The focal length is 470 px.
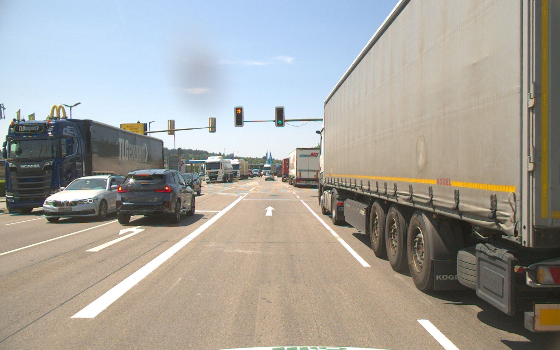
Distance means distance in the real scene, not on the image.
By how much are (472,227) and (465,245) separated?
0.27 meters

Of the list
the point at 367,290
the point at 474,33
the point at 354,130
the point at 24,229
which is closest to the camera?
the point at 474,33

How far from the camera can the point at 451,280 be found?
210 inches

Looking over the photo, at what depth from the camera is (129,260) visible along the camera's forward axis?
839 cm

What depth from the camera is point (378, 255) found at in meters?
9.21

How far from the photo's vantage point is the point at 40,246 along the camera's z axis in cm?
1019

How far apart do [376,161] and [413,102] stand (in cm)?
239

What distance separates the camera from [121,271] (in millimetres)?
7381

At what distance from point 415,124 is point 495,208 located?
2.40 m

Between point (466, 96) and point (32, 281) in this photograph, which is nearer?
point (466, 96)

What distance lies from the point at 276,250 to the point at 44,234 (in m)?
6.74

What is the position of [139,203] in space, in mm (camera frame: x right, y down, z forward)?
(-4276, 887, 13882)

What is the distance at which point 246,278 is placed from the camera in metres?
7.01

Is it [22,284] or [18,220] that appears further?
[18,220]

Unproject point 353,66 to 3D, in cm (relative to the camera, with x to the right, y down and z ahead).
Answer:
(162, -235, 1098)

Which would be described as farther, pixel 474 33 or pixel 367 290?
pixel 367 290

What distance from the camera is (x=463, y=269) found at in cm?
529

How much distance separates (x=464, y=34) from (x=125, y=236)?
922cm

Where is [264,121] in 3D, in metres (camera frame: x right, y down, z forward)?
(-1.48, -3.48, 33.74)

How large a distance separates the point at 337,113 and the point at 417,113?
7.67m

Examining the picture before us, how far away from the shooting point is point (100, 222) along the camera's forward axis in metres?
15.3

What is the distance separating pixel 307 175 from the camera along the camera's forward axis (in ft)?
157

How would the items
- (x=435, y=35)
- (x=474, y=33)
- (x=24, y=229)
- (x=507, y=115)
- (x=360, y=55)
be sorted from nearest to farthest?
1. (x=507, y=115)
2. (x=474, y=33)
3. (x=435, y=35)
4. (x=360, y=55)
5. (x=24, y=229)
